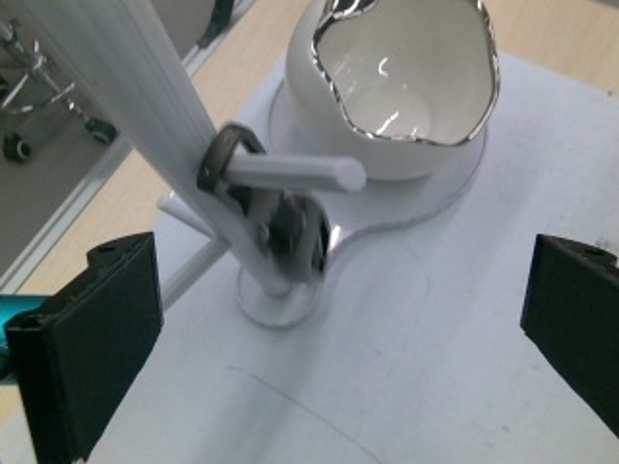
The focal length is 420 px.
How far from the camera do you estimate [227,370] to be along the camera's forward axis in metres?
0.280

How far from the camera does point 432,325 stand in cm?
28.2

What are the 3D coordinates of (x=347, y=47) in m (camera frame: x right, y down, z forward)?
(0.025, -0.124, 0.281)

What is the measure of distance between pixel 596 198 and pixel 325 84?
222 mm

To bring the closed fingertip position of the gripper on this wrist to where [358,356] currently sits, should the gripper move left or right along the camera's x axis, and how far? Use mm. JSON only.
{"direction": "right", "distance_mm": 25}

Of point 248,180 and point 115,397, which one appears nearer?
point 115,397

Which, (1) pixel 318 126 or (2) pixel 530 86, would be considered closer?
(1) pixel 318 126

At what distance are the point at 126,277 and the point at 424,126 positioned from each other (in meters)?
0.277

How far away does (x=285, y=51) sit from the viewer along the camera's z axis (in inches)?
14.84

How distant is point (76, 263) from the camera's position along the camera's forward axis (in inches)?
12.87

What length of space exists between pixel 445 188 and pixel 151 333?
25.5 cm

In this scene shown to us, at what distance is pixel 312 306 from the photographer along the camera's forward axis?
285 millimetres

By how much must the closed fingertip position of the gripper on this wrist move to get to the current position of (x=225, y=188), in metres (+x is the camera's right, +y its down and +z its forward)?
(-0.030, -0.019, 0.001)

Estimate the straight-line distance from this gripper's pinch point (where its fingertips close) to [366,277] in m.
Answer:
0.187

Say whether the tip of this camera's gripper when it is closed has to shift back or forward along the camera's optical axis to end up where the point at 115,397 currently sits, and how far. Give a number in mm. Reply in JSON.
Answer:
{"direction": "back", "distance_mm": 42}

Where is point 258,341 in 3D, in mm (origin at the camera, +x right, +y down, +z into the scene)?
(-35, 75, 285)

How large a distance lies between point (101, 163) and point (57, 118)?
219mm

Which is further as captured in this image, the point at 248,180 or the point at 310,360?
the point at 310,360

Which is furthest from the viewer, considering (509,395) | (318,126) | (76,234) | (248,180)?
(76,234)

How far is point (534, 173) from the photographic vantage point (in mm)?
315

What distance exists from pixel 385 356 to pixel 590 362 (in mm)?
207

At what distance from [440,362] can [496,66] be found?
0.191 metres

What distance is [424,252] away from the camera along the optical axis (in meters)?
0.300

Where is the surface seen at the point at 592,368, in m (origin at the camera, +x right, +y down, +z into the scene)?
(0.052, 0.025, 0.078)

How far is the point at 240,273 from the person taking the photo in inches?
11.28

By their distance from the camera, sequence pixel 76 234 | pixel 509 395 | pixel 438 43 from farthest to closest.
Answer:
pixel 76 234 → pixel 438 43 → pixel 509 395

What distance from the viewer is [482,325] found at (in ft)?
0.921
